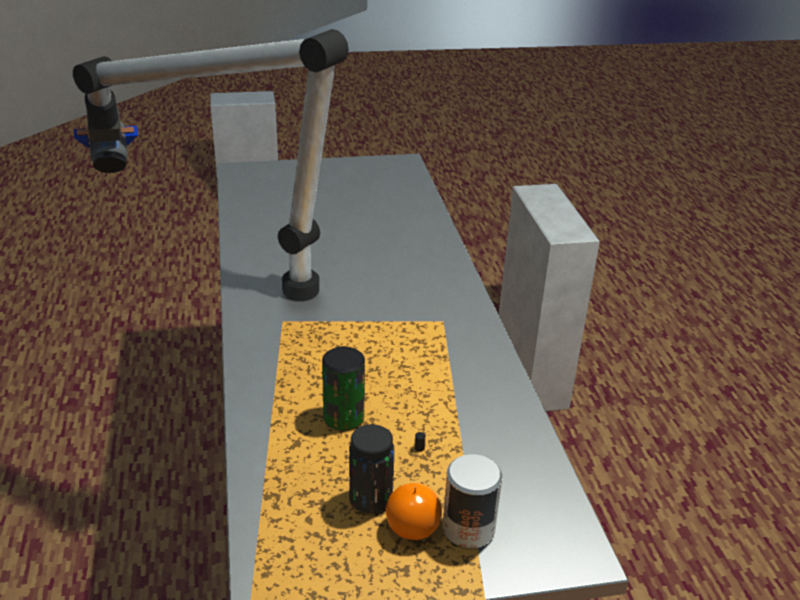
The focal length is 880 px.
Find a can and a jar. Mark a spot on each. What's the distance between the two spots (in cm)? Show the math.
Can: at (471, 500), depth ~ 113.9 cm
Jar: at (371, 468), depth ~ 118.5 cm
Offset in the image plane ~ 13.5 cm
Depth offset = 118.5 - 113.9 = 4.6 cm
Distance = sqrt(offset in the image plane**2 + depth offset**2) = sqrt(13.5**2 + 4.6**2) = 14.3 cm
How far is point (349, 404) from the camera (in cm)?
135.0
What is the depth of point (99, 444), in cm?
251.0
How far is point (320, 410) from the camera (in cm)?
142.1
